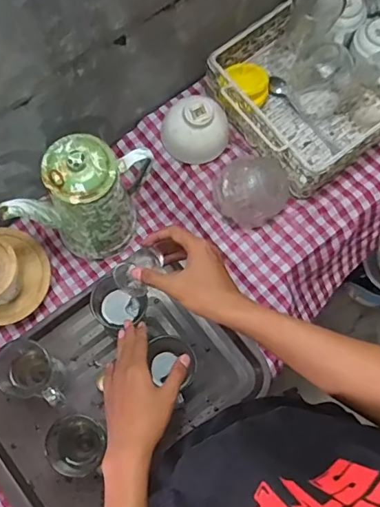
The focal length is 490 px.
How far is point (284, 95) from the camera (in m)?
0.79
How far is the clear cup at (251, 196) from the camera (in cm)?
75.0
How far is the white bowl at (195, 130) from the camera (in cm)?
77.8
